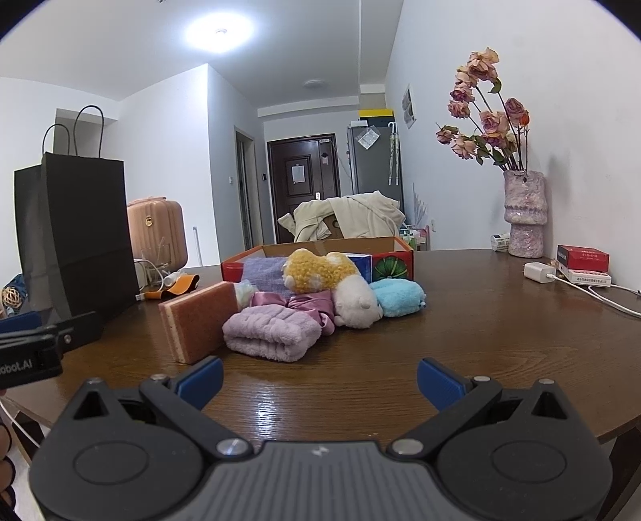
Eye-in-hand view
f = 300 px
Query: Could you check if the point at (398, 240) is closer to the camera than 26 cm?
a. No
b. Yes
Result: a. No
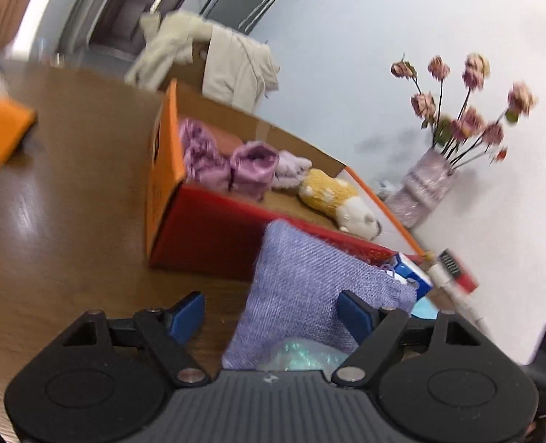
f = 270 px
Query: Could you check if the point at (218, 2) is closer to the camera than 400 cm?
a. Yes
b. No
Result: a. Yes
